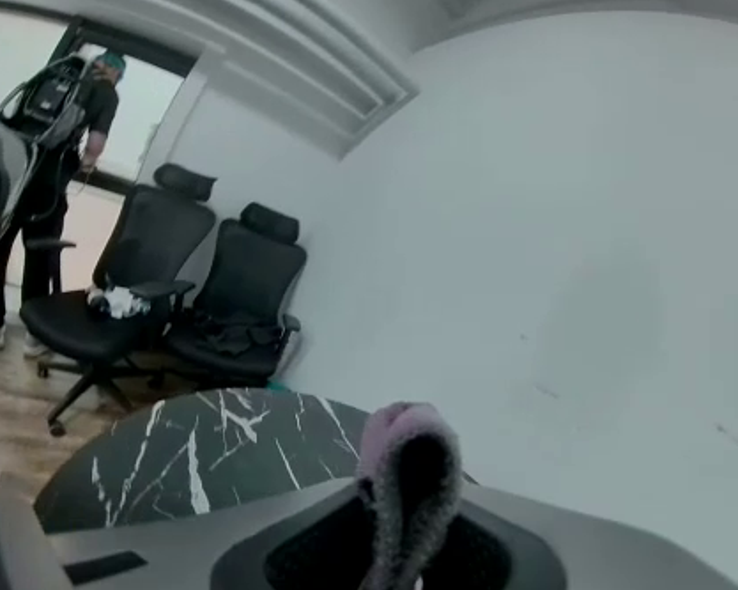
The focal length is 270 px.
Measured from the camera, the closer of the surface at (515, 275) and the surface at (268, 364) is the surface at (515, 275).
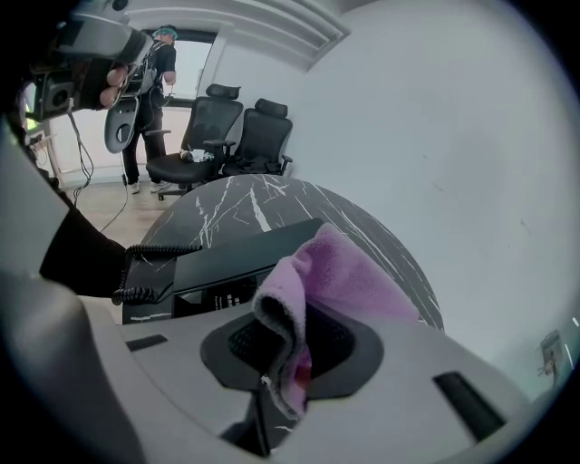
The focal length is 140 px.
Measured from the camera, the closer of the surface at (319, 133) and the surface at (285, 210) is the surface at (285, 210).
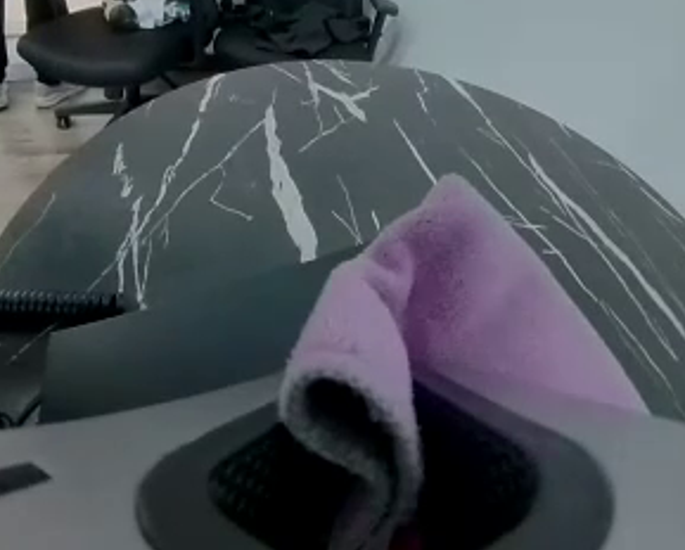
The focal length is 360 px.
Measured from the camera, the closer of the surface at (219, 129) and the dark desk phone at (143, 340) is the dark desk phone at (143, 340).
